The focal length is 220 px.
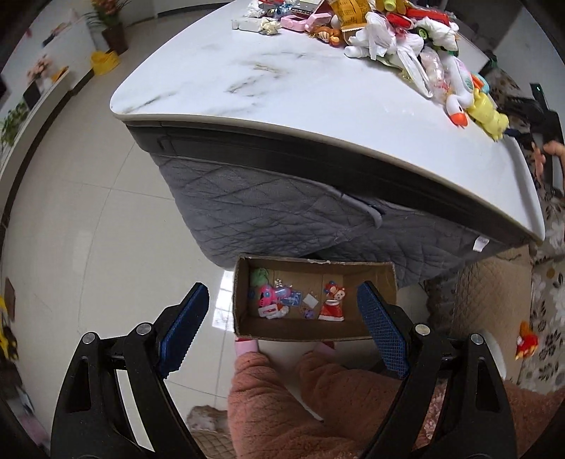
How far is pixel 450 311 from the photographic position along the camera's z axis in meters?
0.68

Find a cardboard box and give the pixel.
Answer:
[314, 332]

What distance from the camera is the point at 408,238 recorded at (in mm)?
354

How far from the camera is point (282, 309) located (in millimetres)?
775

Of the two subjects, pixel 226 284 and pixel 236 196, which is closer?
pixel 236 196

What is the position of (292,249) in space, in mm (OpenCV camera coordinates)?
(21, 51, 563)

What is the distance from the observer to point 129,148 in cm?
95.0

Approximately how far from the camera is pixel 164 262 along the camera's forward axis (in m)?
0.81

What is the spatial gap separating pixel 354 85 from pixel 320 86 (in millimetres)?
44

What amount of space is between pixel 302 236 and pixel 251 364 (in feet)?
1.66

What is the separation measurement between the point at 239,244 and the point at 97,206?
92.9 centimetres

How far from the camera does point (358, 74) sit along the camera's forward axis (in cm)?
20.3

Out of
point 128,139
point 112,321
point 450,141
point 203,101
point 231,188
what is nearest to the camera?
point 203,101

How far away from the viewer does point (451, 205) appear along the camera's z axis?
20.5 cm

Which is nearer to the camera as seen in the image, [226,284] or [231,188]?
[231,188]

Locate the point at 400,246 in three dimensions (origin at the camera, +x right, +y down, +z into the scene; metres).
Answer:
(0.244, 0.036, 0.410)

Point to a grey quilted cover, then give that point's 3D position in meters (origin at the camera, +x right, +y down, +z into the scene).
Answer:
(282, 212), at (-0.003, -0.027, 0.349)

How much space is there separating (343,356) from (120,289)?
1.01 meters

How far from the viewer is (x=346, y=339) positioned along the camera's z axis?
449 mm
